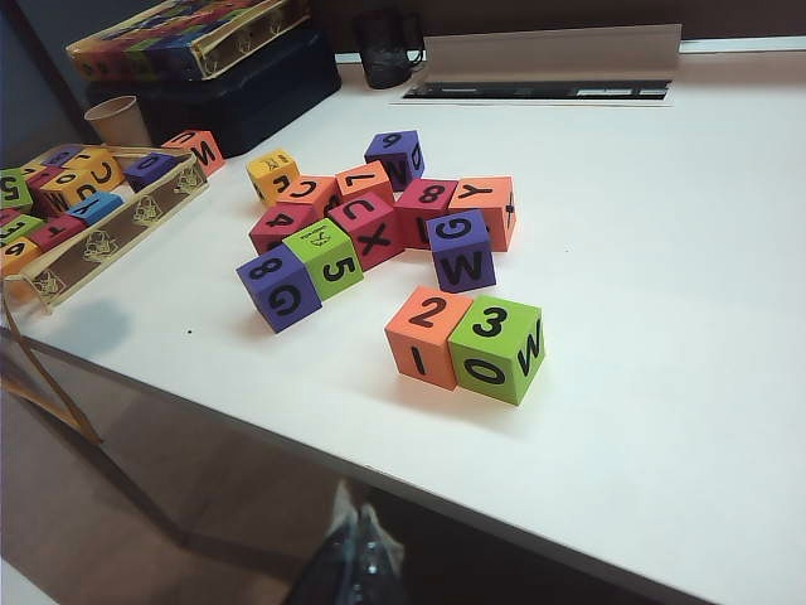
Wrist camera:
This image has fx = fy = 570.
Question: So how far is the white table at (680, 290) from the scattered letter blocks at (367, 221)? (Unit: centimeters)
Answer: About 27.7 centimeters.

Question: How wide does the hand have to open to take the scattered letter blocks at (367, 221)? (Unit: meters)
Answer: About 0.049 meters.

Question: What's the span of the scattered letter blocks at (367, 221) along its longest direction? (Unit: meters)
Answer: About 0.069 meters.

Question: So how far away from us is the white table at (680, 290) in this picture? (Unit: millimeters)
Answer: About 456 millimeters.

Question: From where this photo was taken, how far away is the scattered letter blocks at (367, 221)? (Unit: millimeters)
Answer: About 540 millimeters.

